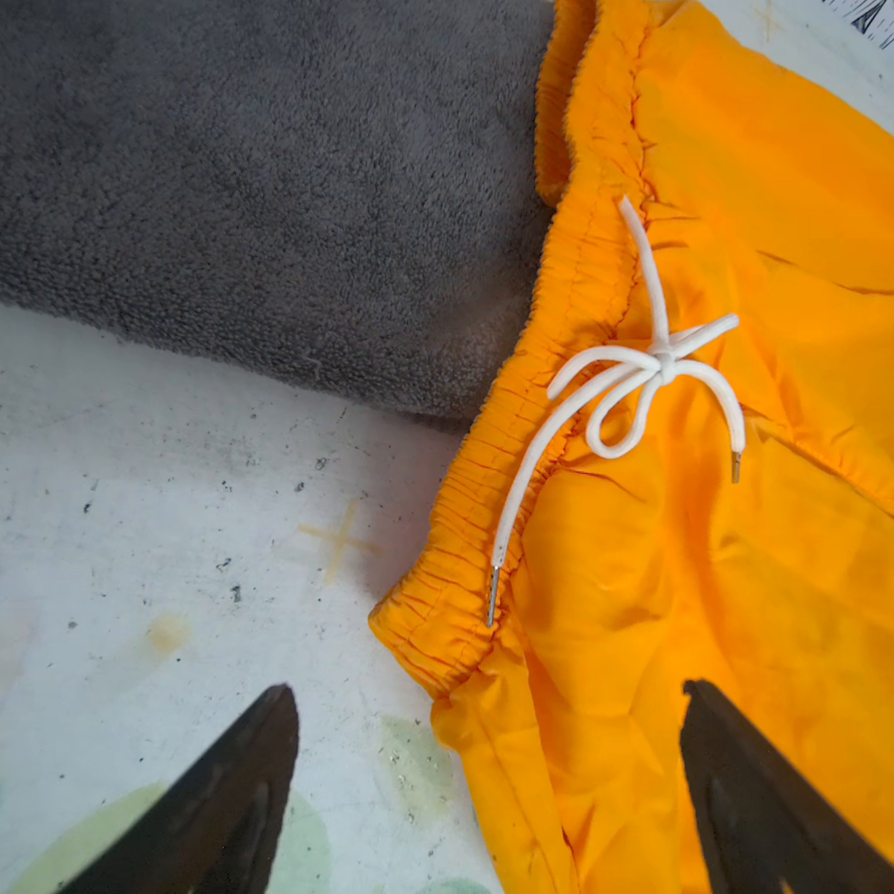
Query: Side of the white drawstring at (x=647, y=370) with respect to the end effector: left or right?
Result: Right for the white drawstring at (x=647, y=370).
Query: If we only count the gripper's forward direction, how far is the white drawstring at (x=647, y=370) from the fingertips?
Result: Around 0.109 metres forward.
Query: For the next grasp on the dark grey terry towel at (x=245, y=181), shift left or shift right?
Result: Left, no doubt.
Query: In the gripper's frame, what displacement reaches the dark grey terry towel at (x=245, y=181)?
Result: Go 0.085 metres left, 0.082 metres up and 0.135 metres forward.
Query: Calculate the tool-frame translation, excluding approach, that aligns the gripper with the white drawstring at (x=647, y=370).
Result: The alignment correction needed for the white drawstring at (x=647, y=370) in the end effector's frame is 0.057 metres right and 0.025 metres up.
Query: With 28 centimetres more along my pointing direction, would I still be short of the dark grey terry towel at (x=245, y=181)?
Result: no
